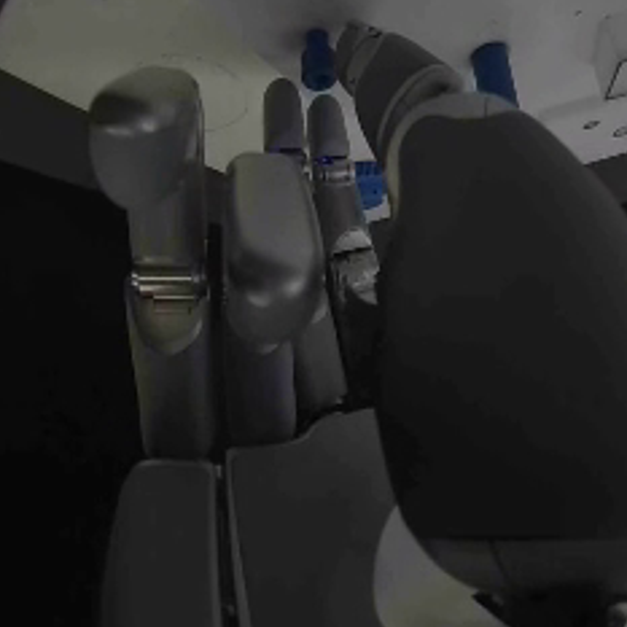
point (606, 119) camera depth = 18.6 cm
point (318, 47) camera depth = 10.5 cm
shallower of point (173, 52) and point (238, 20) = Point (238, 20)
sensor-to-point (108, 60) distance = 13.0 cm
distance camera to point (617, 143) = 23.8 cm
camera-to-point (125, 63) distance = 13.3 cm
